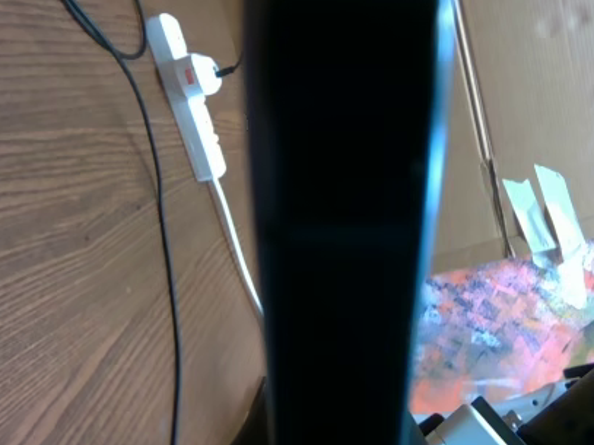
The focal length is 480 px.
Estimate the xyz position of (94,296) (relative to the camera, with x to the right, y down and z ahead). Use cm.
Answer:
(-15.3, 5.6, 37.6)

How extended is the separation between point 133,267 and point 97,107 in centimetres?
14.8

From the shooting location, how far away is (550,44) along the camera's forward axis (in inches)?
34.60

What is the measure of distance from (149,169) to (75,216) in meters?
0.139

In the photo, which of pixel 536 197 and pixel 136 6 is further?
pixel 536 197

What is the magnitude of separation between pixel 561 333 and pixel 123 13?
1063 millimetres

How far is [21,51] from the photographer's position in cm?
36.2

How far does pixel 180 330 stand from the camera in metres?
0.488

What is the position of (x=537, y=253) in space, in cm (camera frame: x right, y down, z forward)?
(52.6, 6.7, 99.4)

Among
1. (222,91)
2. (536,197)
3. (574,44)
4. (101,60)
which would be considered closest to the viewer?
(101,60)

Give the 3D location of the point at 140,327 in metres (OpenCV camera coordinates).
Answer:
(-0.134, 0.090, 0.424)

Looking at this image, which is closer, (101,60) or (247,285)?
(101,60)

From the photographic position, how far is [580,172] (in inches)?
36.87

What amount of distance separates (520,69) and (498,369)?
26.05 inches

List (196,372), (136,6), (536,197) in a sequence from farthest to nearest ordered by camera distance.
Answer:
(536,197) > (136,6) > (196,372)

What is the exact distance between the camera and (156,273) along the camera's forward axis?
0.471 meters

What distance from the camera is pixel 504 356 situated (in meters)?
1.067

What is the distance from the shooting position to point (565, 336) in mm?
1043

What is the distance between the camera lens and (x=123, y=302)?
409 millimetres

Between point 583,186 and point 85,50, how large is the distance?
94.0cm

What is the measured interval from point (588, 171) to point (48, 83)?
0.972 m

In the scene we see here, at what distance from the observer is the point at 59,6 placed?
42.0cm

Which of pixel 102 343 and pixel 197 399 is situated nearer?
pixel 102 343
